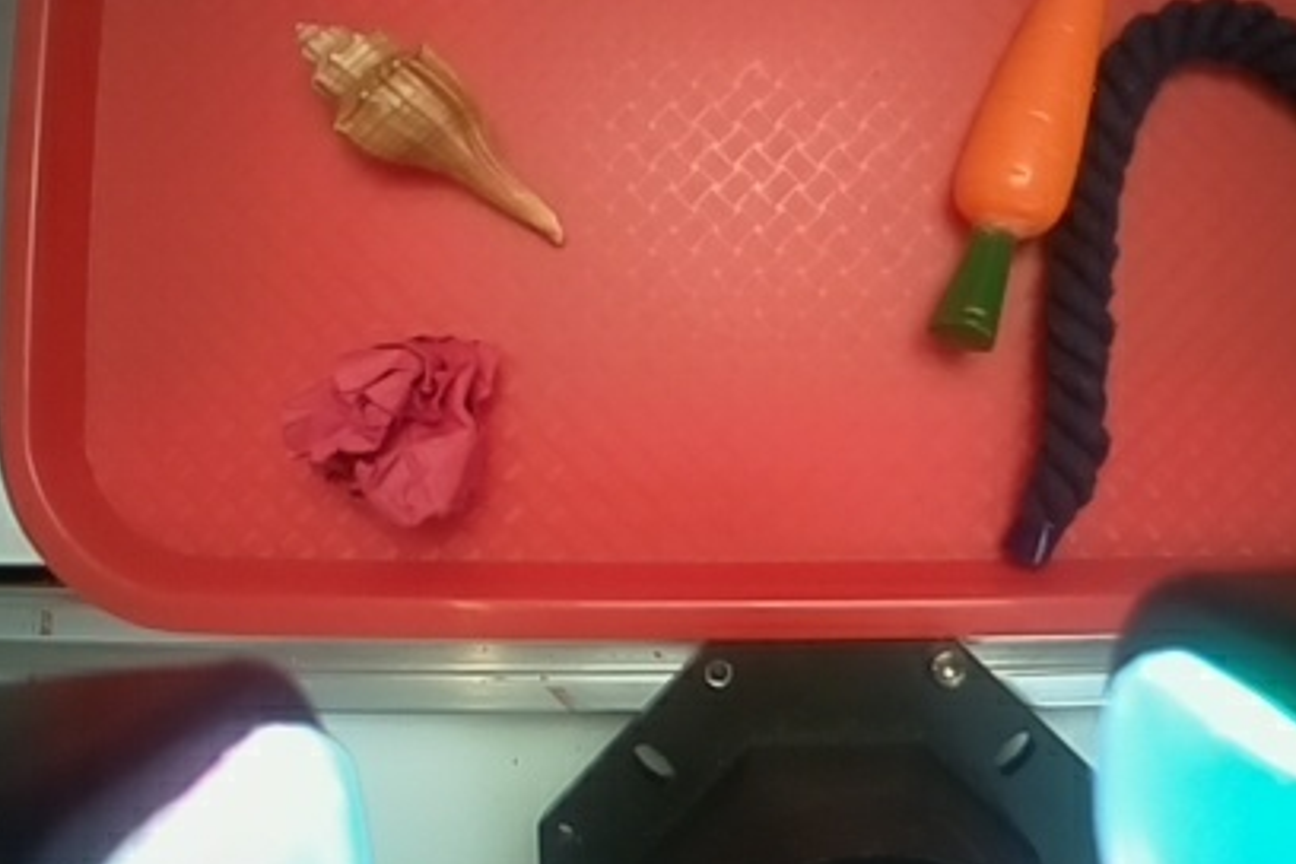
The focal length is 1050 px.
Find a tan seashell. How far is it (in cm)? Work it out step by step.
Location: (424, 125)
Edge pixels: (414, 168), (456, 76)
Apparent span = √((456 − 414)² + (168 − 76)²) = 101 px
Physical span ≈ 2.6 cm
Distance from the camera = focal length × physical span ÷ apparent span = 1050 × 2.6 ÷ 101 = 27.0 cm
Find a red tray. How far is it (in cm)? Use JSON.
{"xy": [732, 541], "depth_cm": 28.3}
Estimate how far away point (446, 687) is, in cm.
27.6
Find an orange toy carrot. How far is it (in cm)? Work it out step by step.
Location: (1030, 115)
Edge pixels: (975, 116), (1081, 151)
Apparent span = √((1081 − 975)² + (151 − 116)²) = 112 px
Physical span ≈ 2.9 cm
Distance from the camera = focal length × physical span ÷ apparent span = 1050 × 2.9 ÷ 112 = 27.2 cm
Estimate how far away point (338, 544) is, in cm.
28.0
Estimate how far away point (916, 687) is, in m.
0.265
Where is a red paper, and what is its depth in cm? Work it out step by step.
Location: (395, 424)
Edge pixels: (302, 405), (482, 445)
Apparent span = √((482 − 302)² + (445 − 405)²) = 184 px
Physical span ≈ 4.3 cm
Distance from the camera = focal length × physical span ÷ apparent span = 1050 × 4.3 ÷ 184 = 24.5 cm
